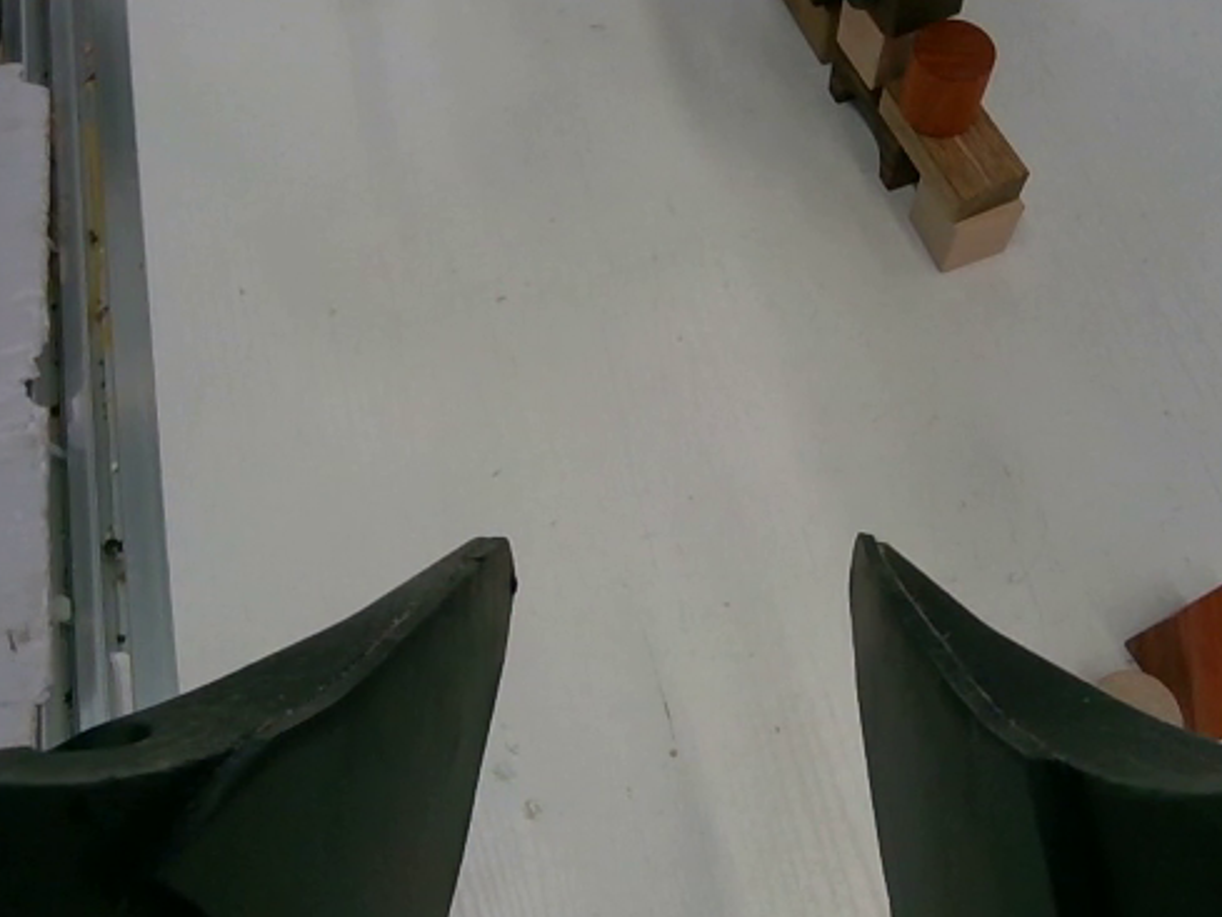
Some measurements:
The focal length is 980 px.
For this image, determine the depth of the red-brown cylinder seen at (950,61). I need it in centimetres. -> 33.8
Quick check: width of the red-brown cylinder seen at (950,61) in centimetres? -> 2.8
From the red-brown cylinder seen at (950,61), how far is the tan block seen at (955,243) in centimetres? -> 6.7
